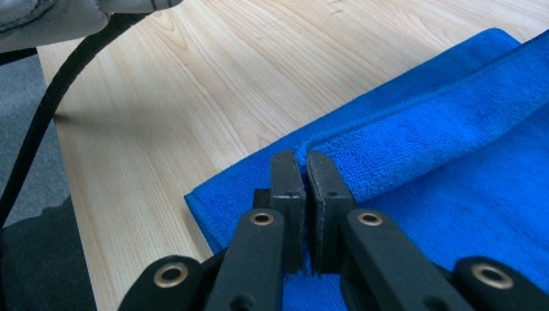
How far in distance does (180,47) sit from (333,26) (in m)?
0.16

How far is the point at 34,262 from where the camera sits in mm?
214

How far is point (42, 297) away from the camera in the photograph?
0.652ft

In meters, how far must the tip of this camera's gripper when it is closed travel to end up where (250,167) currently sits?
0.08

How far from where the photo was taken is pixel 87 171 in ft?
0.64

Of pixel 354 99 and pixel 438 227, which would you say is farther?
pixel 354 99

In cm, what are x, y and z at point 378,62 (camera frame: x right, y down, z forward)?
(9.7, -8.6, 26.0)

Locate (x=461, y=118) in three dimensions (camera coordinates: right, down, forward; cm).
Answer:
(10.6, -2.1, 15.9)

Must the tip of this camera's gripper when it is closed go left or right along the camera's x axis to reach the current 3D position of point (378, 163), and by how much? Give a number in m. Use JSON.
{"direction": "right", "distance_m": 0.041}

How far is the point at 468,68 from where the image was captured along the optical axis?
249 mm

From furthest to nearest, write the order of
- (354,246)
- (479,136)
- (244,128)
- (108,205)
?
(244,128)
(108,205)
(479,136)
(354,246)

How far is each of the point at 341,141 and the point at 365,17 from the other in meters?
0.24

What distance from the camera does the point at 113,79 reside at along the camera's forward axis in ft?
0.84

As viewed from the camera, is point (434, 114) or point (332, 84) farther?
point (332, 84)

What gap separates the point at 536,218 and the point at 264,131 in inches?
6.99

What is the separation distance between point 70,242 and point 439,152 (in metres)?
0.27

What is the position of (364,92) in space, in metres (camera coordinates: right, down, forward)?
(0.076, -0.053, 0.237)

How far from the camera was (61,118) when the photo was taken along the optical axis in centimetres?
22.7

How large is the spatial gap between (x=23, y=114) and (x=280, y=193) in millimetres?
1447

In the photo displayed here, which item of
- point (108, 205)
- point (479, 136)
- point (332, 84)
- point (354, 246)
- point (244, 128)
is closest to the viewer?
point (354, 246)

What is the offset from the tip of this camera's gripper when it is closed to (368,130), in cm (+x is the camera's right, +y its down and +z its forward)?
(3.9, -1.9, 3.1)

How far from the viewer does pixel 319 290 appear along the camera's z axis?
13.6 cm

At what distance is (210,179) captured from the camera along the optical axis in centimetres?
17.7

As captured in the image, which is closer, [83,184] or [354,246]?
[354,246]

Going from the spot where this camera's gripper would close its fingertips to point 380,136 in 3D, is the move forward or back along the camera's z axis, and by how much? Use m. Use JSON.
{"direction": "forward", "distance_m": 0.030}

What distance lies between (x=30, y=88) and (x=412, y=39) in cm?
151.7

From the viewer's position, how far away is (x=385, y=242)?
0.06 metres
